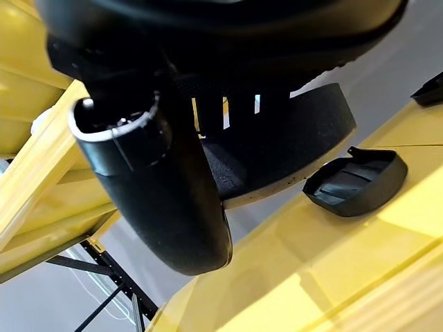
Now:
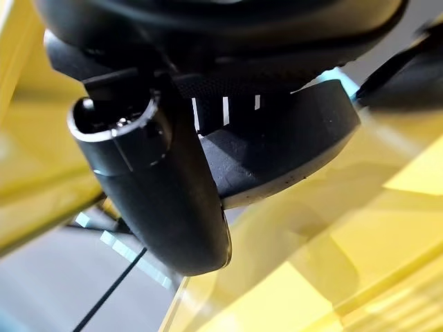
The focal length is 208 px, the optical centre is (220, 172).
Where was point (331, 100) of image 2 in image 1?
on the gripper
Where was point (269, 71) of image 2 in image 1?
on the gripper
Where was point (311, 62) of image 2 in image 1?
on the gripper
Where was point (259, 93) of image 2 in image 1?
on the gripper
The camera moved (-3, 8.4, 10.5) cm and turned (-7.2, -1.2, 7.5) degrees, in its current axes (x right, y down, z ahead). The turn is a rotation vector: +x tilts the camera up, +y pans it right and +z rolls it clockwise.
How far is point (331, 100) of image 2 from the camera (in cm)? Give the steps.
Match in image 1: it moves with the camera, so can't triangulate
Depth ≈ 8.7 cm
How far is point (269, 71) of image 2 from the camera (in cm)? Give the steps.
Match in image 1: it moves with the camera, so can't triangulate
Depth ≈ 5.8 cm
